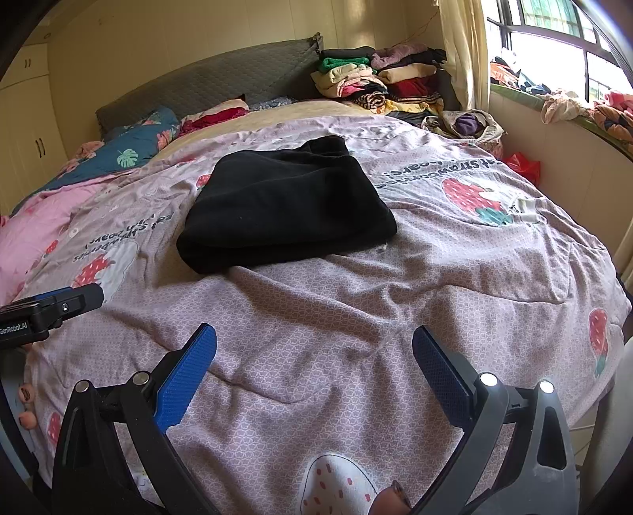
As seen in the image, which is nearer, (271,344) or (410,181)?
(271,344)

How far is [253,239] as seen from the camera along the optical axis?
198 millimetres

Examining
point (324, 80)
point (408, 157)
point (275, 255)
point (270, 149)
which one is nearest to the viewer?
point (275, 255)

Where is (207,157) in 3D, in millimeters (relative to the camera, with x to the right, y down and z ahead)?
(-294, -280, 577)

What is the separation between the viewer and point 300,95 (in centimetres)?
171.9

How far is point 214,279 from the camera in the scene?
20.8cm

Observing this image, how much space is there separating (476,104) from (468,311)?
195.6 cm

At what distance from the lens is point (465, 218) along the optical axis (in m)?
0.235

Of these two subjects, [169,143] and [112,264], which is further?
[169,143]

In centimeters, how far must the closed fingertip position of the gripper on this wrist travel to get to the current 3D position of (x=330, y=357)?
3.0

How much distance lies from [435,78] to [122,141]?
7.056 feet

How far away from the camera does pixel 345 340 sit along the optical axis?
15.1cm

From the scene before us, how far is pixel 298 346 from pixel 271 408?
0.045 m

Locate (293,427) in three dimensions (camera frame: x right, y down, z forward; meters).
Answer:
(-0.012, 0.095, 0.115)

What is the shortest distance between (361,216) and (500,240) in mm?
160

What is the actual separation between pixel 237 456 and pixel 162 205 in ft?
1.387

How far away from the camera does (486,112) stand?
121.1cm

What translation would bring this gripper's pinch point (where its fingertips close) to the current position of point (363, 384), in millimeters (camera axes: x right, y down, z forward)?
(28, 38, 1)

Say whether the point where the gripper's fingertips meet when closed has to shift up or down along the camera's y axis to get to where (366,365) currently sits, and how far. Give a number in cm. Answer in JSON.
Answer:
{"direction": "down", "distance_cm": 2.9}

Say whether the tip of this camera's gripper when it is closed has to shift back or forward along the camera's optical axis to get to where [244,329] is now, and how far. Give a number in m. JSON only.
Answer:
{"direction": "forward", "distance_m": 0.038}

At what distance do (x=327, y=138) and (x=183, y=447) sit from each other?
0.383m

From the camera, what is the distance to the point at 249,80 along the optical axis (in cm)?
157.0

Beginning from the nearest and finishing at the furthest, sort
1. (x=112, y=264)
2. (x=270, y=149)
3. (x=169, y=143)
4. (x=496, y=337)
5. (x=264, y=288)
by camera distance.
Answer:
(x=496, y=337)
(x=264, y=288)
(x=112, y=264)
(x=270, y=149)
(x=169, y=143)

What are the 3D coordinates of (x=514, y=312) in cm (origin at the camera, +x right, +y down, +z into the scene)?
(15.6, 4.1, 13.9)

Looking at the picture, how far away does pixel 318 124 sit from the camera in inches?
25.84

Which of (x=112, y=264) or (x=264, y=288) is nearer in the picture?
(x=264, y=288)

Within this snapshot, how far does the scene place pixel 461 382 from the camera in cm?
6.2
